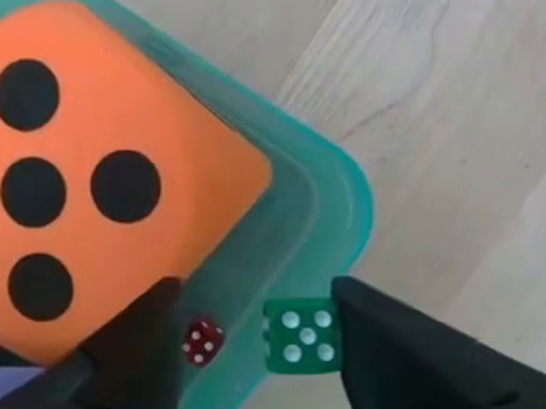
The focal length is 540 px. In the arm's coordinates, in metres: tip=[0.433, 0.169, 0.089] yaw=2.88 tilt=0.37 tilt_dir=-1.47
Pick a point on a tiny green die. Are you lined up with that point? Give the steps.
Tiny green die: at (302, 332)
Spot straight below the gripper: (269, 251)
Offset right in the picture ≈ 0.009 m
Offset up in the picture ≈ -0.006 m
Picture right, in the arm's axes = (cos(yaw), sin(yaw)) = (cos(2.88), sin(2.88)) = (-0.966, 0.259)
Picture up, in the arm's axes = (-sin(yaw), cos(yaw)) = (-0.259, -0.966)
Move = offset right × picture right + offset up × picture up = 0.009 × (-0.966, 0.259) + (-0.006) × (-0.259, -0.966) = (-0.007, 0.008) m
Goal = tip + move = (0.433, 0.169) + (-0.007, 0.008) = (0.426, 0.177) m
Length of the move = √((-0.007)² + 0.008²) = 0.011 m
Lined up (within 0.02 m)? 0.011 < 0.02, so yes
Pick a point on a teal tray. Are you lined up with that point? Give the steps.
Teal tray: at (324, 188)
Spot straight below the gripper: (269, 251)
Offset right in the picture ≈ 0.020 m
Offset up in the picture ≈ 0.023 m
Picture right, in the arm's axes = (cos(yaw), sin(yaw)) = (cos(2.88), sin(2.88)) = (-0.966, 0.259)
Picture up, in the arm's axes = (-sin(yaw), cos(yaw)) = (-0.259, -0.966)
Move = offset right × picture right + offset up × picture up = 0.020 × (-0.966, 0.259) + 0.023 × (-0.259, -0.966) = (-0.025, -0.017) m
Goal = tip + move = (0.433, 0.169) + (-0.025, -0.017) = (0.408, 0.152) m
Length of the move = √((-0.025)² + (-0.017)²) = 0.030 m
Lined up (within 0.02 m)? 0.030 ≥ 0.02, so no
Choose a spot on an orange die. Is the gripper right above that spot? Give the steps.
Orange die: at (63, 182)
Spot straight below the gripper: (269, 251)
Offset right in the picture ≈ -0.045 m
Offset up in the picture ≈ 0.023 m
Picture right, in the arm's axes = (cos(yaw), sin(yaw)) = (cos(2.88), sin(2.88)) = (-0.966, 0.259)
Picture up, in the arm's axes = (-sin(yaw), cos(yaw)) = (-0.259, -0.966)
Move = offset right × picture right + offset up × picture up = -0.045 × (-0.966, 0.259) + 0.023 × (-0.259, -0.966) = (0.038, -0.034) m
Goal = tip + move = (0.433, 0.169) + (0.038, -0.034) = (0.471, 0.135) m
Length of the move = √(0.038² + (-0.034)²) = 0.051 m
Lined up (within 0.02 m)? 0.051 ≥ 0.02, so no
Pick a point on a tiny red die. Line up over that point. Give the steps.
Tiny red die: at (203, 340)
Spot straight below the gripper: (269, 251)
Offset right in the picture ≈ -0.024 m
Offset up in the picture ≈ -0.033 m
Picture right, in the arm's axes = (cos(yaw), sin(yaw)) = (cos(2.88), sin(2.88)) = (-0.966, 0.259)
Picture up, in the arm's axes = (-sin(yaw), cos(yaw)) = (-0.259, -0.966)
Move = offset right × picture right + offset up × picture up = -0.024 × (-0.966, 0.259) + (-0.033) × (-0.259, -0.966) = (0.032, 0.026) m
Goal = tip + move = (0.433, 0.169) + (0.032, 0.026) = (0.465, 0.195) m
Length of the move = √(0.032² + 0.026²) = 0.041 m
Lined up before moving (within 0.02 m)? 0.041 ≥ 0.02, so no
